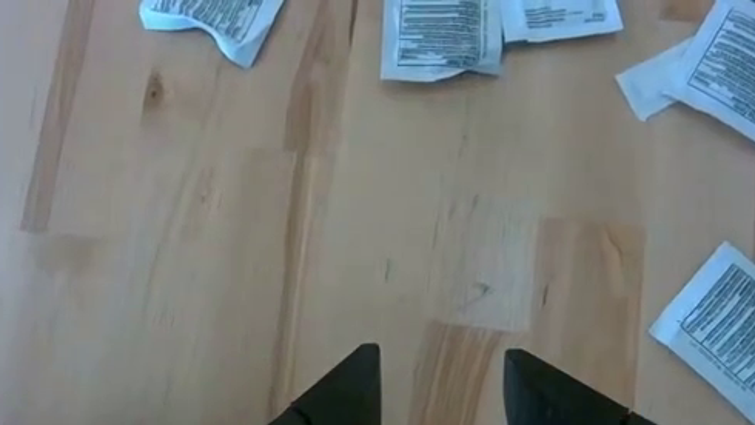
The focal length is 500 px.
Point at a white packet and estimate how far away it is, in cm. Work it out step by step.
Location: (444, 40)
Opposite edges: (384, 41), (501, 41)
Size in the image = 501 − 384 = 117 px
Actual size ≈ 5.0 cm
Depth = focal length × actual size / size in the image = 500 × 5.0 / 117 = 21.4 cm
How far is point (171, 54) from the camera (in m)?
0.219
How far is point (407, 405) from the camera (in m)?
0.198
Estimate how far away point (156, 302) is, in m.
0.206
